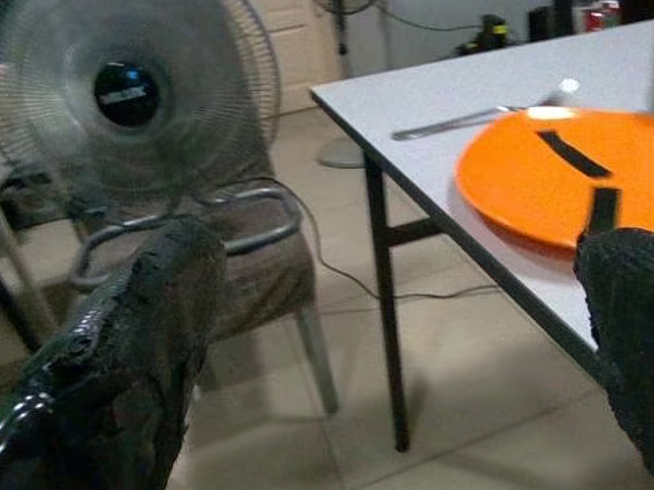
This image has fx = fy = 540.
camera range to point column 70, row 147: 85.2 cm
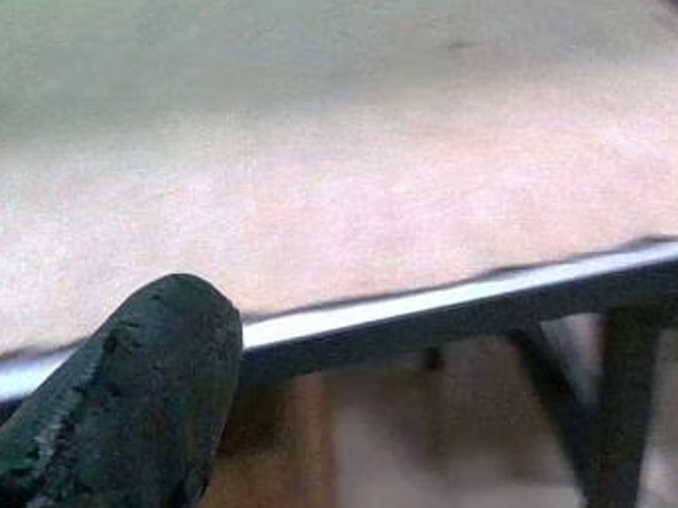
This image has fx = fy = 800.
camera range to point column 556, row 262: 25.5 cm
